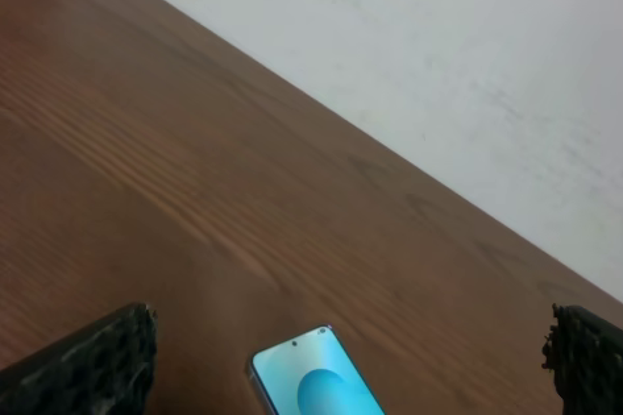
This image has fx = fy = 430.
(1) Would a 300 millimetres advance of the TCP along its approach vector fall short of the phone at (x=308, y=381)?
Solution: no
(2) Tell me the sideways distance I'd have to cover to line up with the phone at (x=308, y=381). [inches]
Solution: left by 1.0 inches
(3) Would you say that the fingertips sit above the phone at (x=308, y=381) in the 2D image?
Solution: yes
